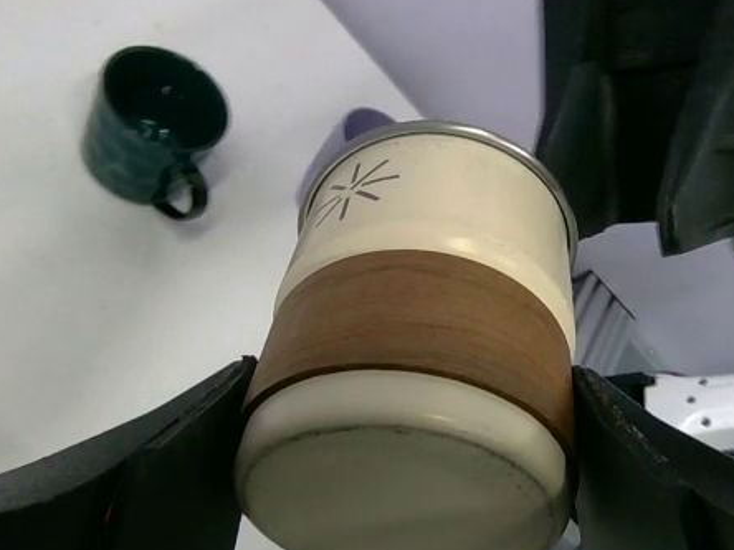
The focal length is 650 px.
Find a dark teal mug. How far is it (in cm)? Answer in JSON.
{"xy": [161, 111], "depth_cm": 50.6}
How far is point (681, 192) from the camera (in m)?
0.145
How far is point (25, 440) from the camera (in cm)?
39.6
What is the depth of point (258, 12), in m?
0.666
